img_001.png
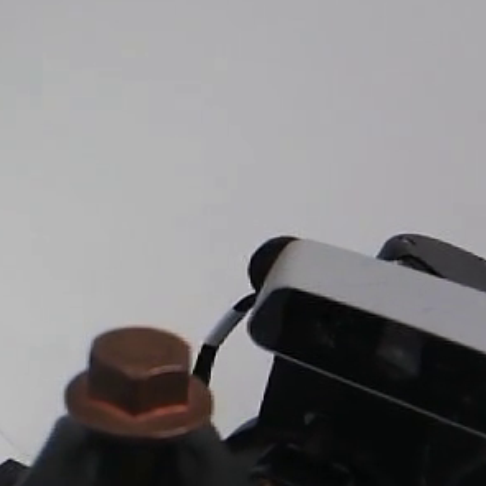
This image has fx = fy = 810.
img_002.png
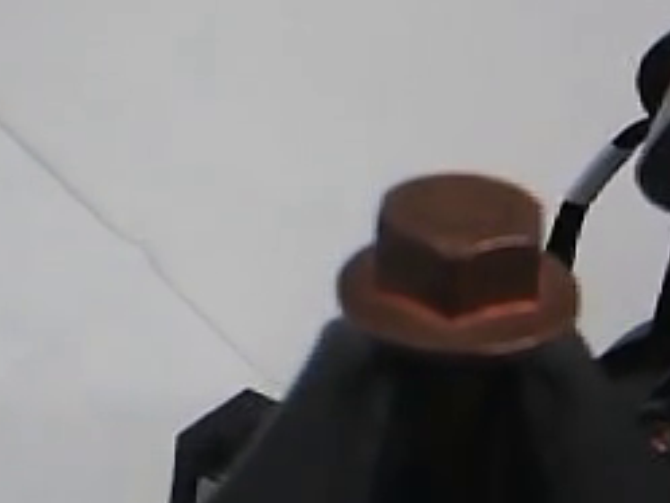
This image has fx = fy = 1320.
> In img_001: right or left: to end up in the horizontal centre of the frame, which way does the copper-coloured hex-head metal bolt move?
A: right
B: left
A
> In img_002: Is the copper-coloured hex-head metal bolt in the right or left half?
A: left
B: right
B
